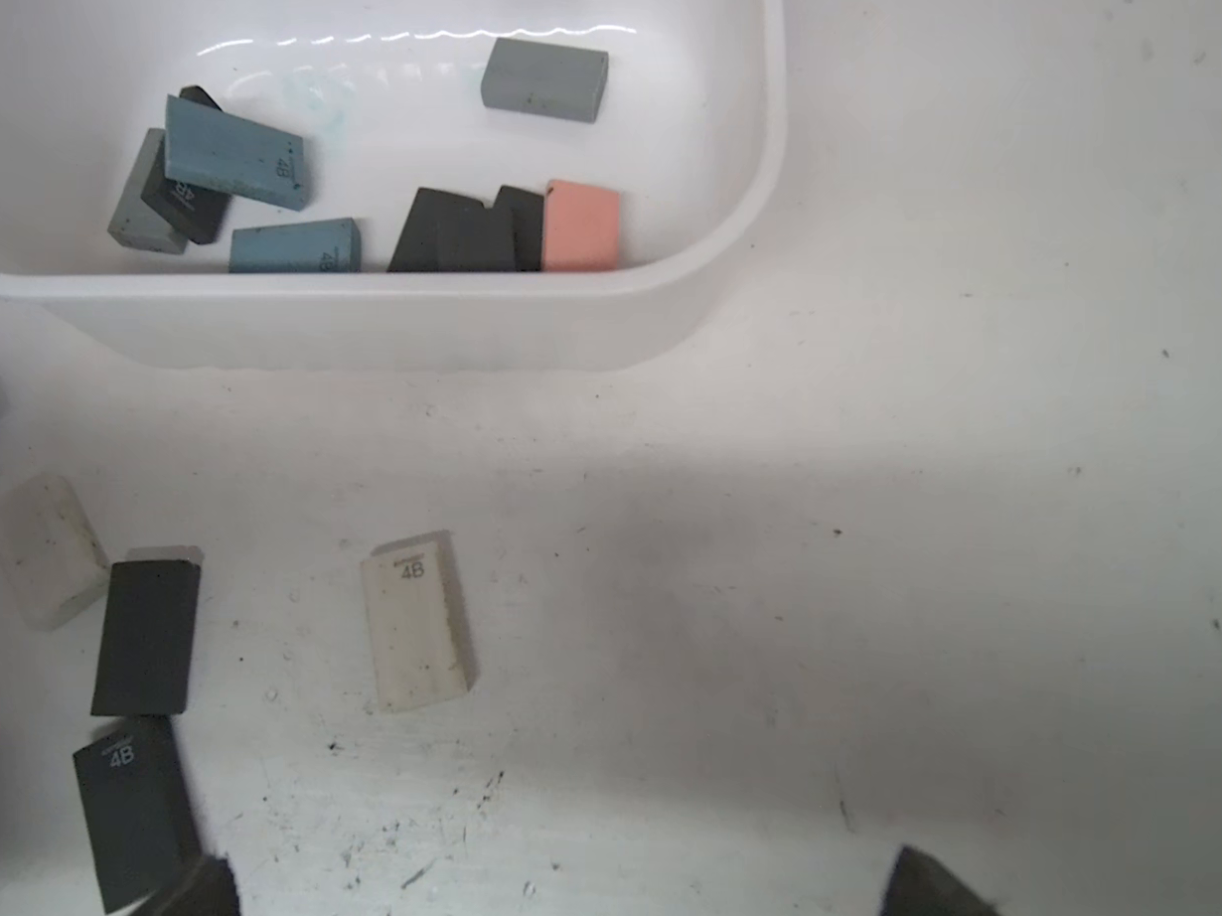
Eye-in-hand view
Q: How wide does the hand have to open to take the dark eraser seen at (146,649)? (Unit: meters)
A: Around 0.027 m
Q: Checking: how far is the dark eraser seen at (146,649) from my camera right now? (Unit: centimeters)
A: Around 20.6 cm
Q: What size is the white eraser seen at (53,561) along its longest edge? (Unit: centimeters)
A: Around 4.7 cm
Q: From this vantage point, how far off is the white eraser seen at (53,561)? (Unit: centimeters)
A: Around 21.5 cm
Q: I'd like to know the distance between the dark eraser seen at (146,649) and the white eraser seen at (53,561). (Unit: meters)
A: Around 0.045 m
